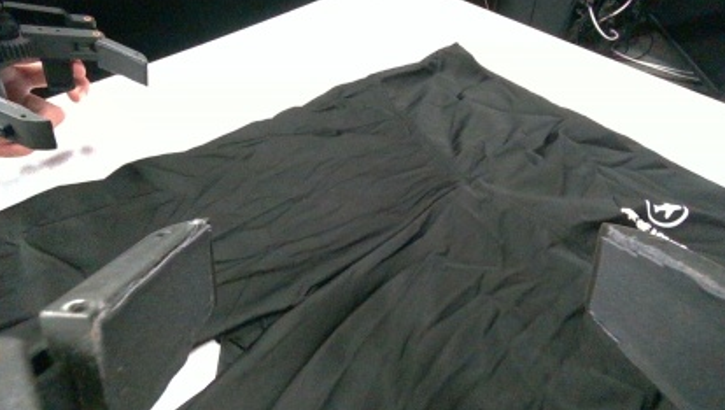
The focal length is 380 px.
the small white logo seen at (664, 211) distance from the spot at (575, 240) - 6 centimeters
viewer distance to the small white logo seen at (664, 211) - 24 centimeters
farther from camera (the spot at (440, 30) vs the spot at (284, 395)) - the spot at (440, 30)
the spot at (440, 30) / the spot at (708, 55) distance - 153 centimeters
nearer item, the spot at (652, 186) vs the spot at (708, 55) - the spot at (652, 186)
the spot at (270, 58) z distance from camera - 44 centimeters
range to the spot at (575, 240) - 23 centimeters
